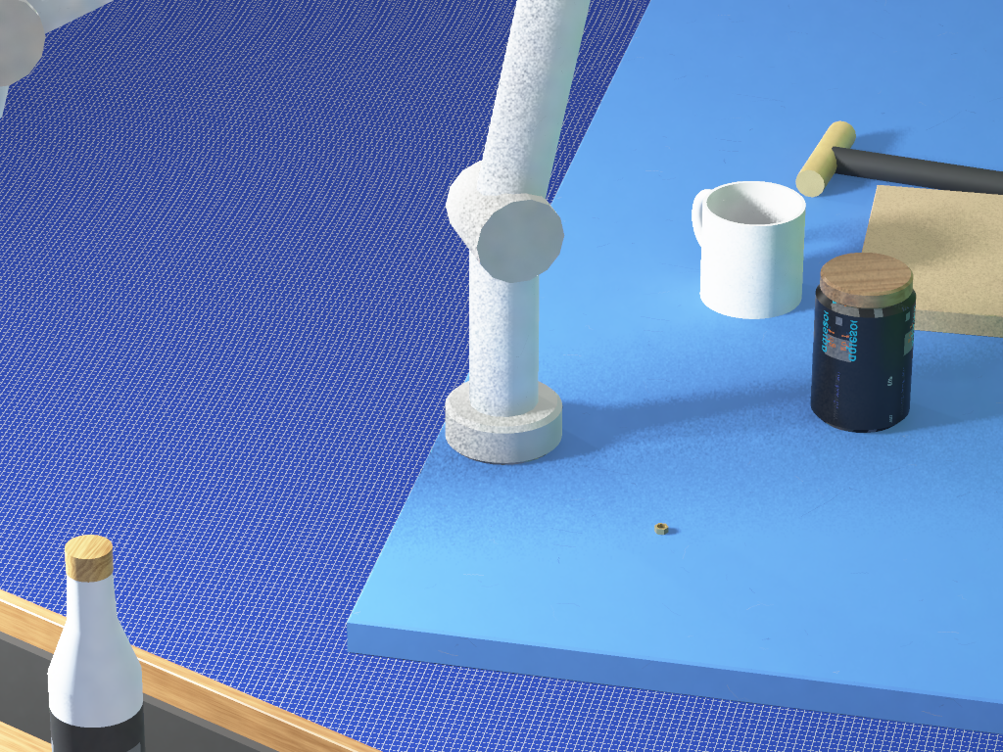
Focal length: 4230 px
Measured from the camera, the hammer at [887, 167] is 3.81 m away.
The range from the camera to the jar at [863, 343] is 3.37 m.
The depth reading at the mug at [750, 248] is 3.56 m.
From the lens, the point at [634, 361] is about 3.52 m away.
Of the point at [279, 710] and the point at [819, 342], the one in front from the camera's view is the point at [279, 710].
